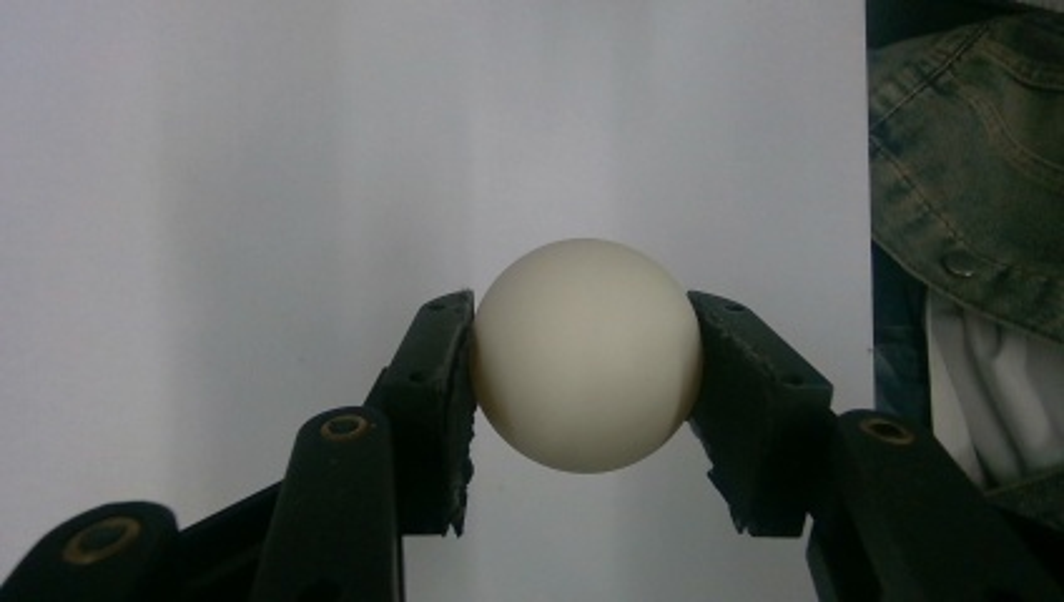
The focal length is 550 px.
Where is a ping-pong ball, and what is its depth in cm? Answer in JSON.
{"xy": [585, 322], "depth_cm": 7.6}
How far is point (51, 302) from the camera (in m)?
0.241
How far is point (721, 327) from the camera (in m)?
0.081
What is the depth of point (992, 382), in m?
0.307
